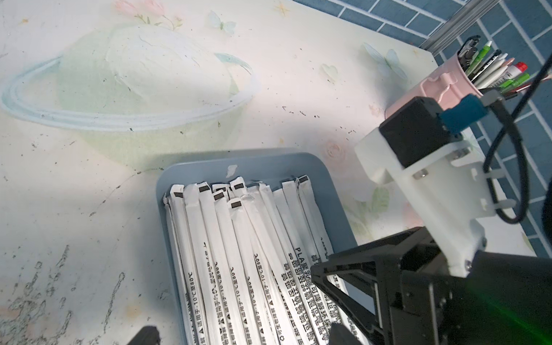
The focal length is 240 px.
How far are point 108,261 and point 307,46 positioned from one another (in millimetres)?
423

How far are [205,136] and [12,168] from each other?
16.9cm

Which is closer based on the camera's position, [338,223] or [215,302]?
[215,302]

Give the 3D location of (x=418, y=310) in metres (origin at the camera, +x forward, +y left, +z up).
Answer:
(0.129, -0.070, -0.065)

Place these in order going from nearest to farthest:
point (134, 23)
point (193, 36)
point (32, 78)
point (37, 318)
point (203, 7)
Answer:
point (37, 318) → point (32, 78) → point (134, 23) → point (193, 36) → point (203, 7)

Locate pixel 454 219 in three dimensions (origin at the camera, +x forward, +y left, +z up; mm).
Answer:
(146, -95, -24)

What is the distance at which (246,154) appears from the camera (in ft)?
0.94

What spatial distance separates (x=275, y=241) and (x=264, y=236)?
0.01 meters

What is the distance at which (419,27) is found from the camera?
0.68 meters

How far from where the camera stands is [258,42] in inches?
15.20

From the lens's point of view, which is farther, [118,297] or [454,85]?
[454,85]

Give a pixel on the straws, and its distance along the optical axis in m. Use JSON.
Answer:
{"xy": [233, 258], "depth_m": 0.218}

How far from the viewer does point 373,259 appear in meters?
0.16

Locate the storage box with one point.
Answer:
(240, 160)

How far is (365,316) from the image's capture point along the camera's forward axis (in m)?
0.17

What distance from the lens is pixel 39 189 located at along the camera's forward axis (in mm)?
174

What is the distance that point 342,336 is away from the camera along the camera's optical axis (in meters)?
0.08

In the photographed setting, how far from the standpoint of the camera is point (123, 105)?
0.779ft

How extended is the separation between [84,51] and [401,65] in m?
0.59
